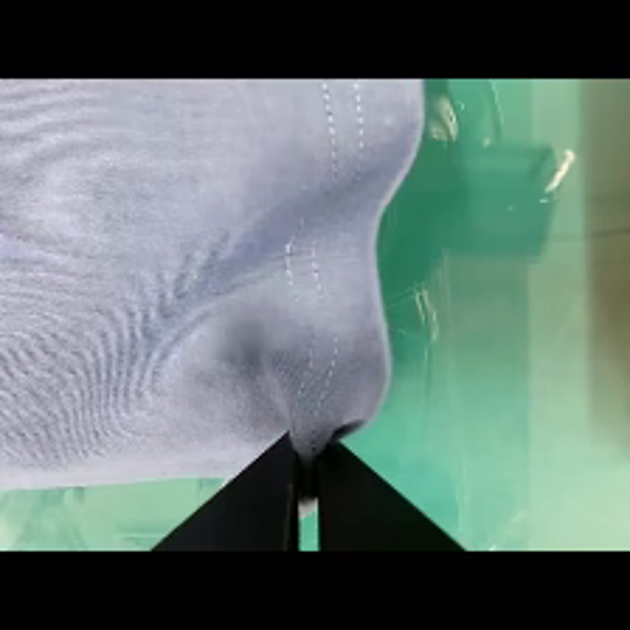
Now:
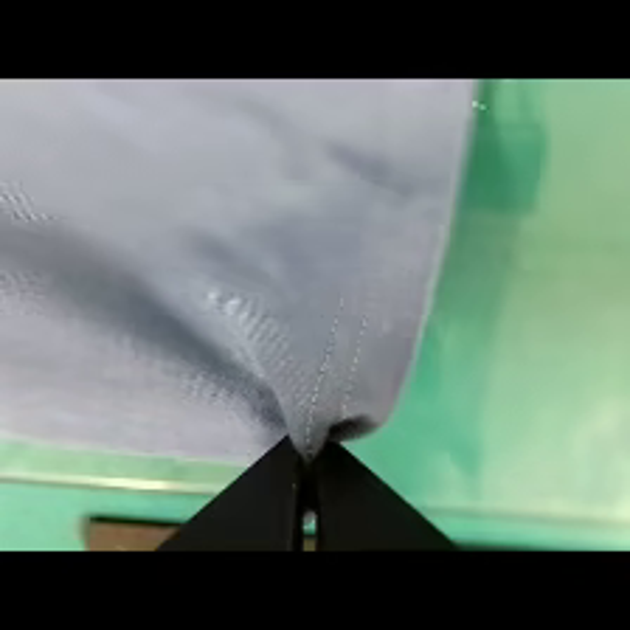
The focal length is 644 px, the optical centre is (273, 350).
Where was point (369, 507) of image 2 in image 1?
on the gripper
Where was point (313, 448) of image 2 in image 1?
on the gripper
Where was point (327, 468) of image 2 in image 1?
on the gripper
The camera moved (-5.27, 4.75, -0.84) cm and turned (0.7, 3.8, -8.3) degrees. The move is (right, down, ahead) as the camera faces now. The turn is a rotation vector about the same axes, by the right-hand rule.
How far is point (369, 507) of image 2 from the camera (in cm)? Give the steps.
Same point in image 1: it moves with the camera, so can't triangulate
Estimated depth ≈ 12.0 cm
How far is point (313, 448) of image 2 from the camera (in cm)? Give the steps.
Same point in image 1: it moves with the camera, so can't triangulate
Estimated depth ≈ 15.9 cm
